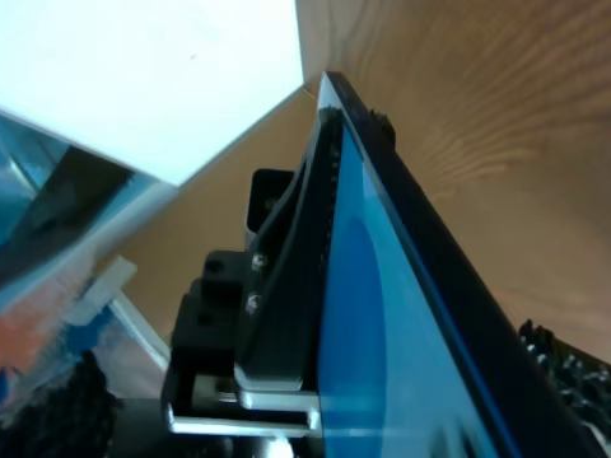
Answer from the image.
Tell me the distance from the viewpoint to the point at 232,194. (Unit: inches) 35.1 in
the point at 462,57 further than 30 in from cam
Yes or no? no
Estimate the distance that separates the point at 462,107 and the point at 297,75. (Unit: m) 0.493 m
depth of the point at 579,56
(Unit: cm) 25.1 cm
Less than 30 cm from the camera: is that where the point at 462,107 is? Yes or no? no
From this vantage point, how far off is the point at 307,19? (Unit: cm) 59.9 cm
